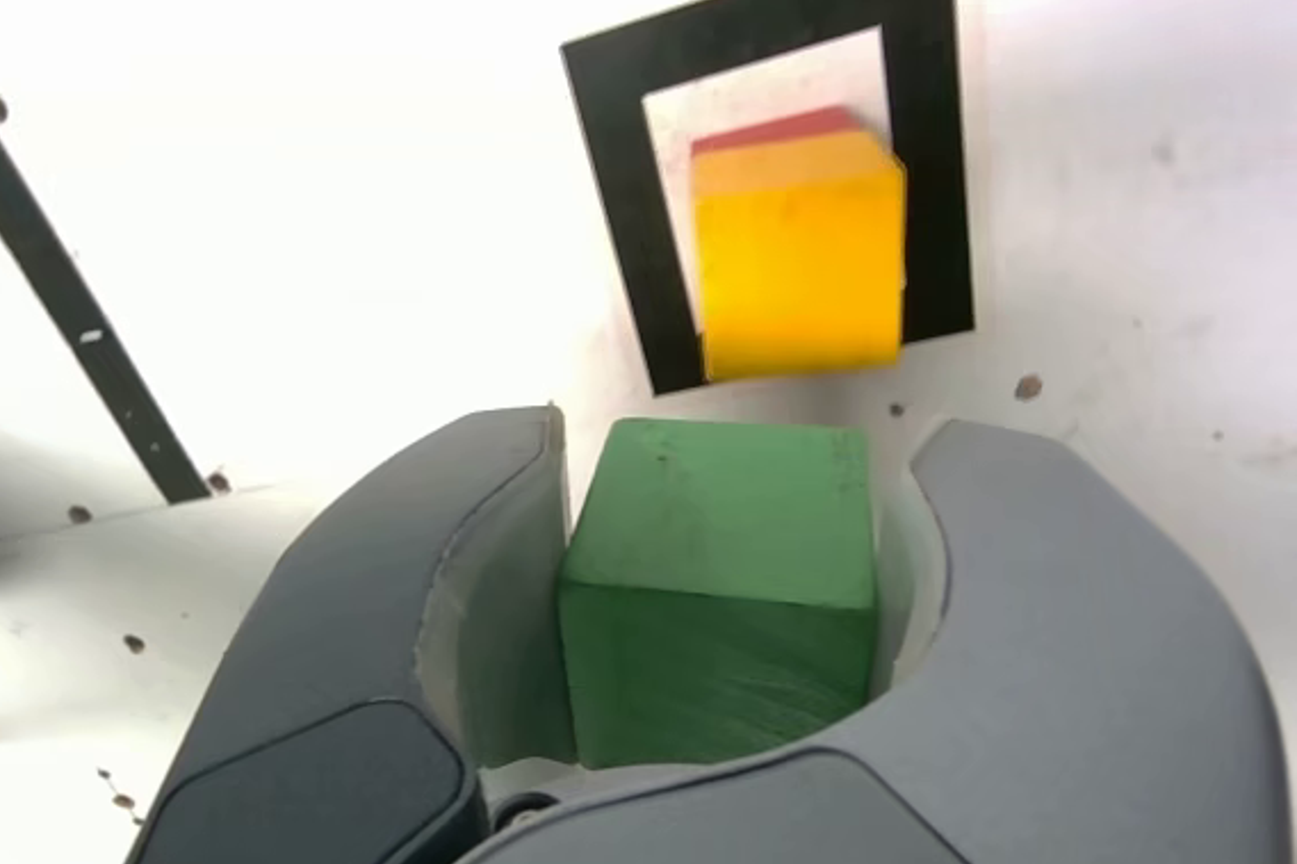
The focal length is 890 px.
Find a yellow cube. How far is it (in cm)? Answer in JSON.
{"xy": [798, 194], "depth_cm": 16.9}
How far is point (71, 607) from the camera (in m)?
0.374
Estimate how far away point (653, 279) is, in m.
0.266
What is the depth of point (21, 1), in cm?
24.5
